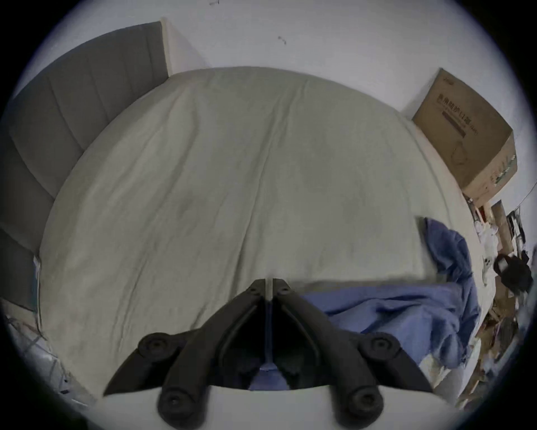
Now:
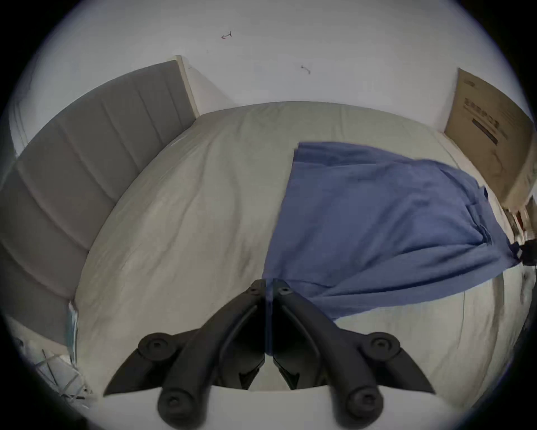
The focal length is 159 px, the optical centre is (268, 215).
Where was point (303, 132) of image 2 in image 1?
[265, 90]
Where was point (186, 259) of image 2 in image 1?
[143, 175]
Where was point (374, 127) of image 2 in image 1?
[336, 97]
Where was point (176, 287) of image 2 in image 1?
[130, 198]
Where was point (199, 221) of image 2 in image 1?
[160, 147]
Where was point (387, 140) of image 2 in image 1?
[345, 107]
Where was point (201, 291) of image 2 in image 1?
[152, 197]
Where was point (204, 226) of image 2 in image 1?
[163, 150]
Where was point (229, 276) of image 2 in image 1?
[178, 182]
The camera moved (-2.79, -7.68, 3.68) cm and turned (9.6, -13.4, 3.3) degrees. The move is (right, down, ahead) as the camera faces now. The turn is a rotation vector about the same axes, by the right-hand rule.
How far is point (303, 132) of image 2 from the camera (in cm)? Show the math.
In image 1: (265, 90)
Lens distortion: too large to triangulate
Estimated depth ≈ 38.0 cm
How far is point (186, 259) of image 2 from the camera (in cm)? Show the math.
In image 1: (143, 175)
Lens distortion: too large to triangulate
Estimated depth ≈ 19.6 cm
